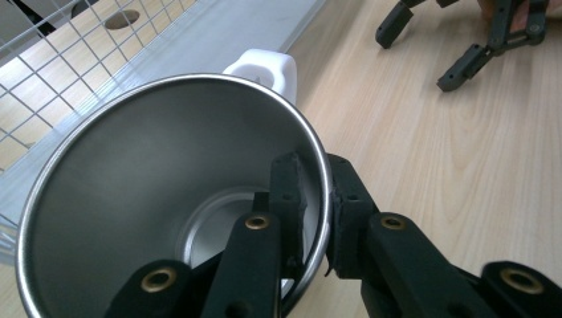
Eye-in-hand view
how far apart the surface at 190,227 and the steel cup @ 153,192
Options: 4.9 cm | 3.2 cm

3.2 cm

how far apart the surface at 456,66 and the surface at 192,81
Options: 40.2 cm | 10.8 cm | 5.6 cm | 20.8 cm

20.8 cm

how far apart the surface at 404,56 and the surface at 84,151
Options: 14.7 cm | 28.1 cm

28.1 cm

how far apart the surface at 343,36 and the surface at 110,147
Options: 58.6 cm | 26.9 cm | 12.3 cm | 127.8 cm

26.9 cm

